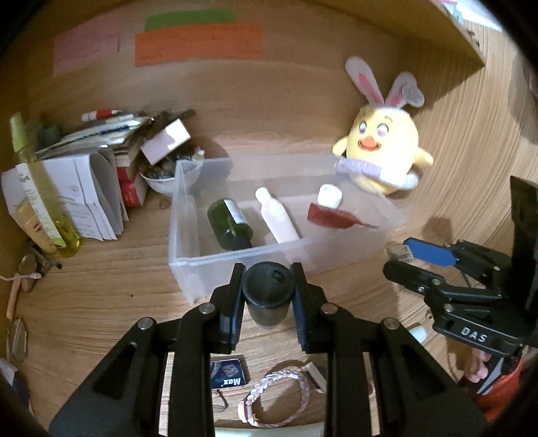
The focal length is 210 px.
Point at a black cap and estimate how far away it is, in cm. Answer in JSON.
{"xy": [268, 293], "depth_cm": 9.8}
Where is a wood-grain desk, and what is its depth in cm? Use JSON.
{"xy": [110, 278], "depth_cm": 19.1}
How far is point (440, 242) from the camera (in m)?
0.298
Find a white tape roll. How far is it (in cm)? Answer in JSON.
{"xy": [329, 197], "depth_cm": 31.2}
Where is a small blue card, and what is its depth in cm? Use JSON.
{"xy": [228, 372], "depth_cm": 13.9}
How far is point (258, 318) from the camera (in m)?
0.109
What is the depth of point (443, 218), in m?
0.299
